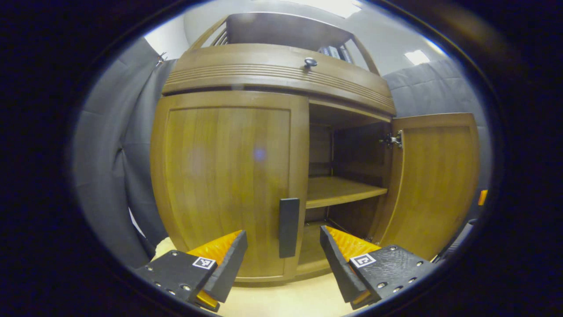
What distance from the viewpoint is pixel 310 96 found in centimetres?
17.9

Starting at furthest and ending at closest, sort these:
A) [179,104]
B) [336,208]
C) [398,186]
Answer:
[336,208], [398,186], [179,104]

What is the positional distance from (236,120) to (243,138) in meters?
0.027

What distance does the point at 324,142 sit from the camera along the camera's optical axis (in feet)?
1.681

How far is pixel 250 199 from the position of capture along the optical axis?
0.550ft

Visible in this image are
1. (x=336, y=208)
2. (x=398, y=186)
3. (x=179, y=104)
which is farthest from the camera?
(x=336, y=208)

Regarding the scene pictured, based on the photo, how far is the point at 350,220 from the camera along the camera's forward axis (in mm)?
376

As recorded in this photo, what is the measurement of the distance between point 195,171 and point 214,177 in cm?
2.7

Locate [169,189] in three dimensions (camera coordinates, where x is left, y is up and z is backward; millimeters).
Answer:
(149, -44, -138)

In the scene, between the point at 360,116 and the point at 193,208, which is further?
the point at 360,116

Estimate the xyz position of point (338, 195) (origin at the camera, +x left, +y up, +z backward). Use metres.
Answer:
(-0.100, -0.071, -0.227)

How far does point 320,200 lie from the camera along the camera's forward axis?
203 millimetres

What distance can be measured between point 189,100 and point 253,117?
9.0 centimetres

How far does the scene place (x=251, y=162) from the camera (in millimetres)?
165

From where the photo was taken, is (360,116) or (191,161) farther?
(360,116)

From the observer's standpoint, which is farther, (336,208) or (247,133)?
(336,208)

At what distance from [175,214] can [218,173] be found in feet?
0.333

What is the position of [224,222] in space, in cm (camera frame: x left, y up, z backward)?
(7.7, -9.4, -16.1)

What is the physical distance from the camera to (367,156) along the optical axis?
32.3 centimetres

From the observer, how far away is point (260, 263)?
17.9cm

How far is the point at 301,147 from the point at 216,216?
153mm

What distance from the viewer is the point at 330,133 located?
1.674 feet

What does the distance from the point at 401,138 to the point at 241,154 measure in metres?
0.297
